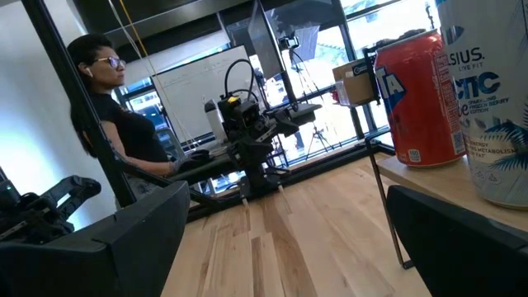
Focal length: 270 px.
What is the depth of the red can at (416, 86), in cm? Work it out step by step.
True span ~ 11.9 cm
Edge pixels: (404, 39), (437, 164)
Span in pixels = sqrt((437 - 404)**2 + (164 - 39)**2) = 129 px
Depth = focal length * true span / span in pixels = 270 * 11.9 / 129 = 24.9 cm
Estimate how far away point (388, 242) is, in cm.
39.8
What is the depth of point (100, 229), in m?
0.07
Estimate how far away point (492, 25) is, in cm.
13.9
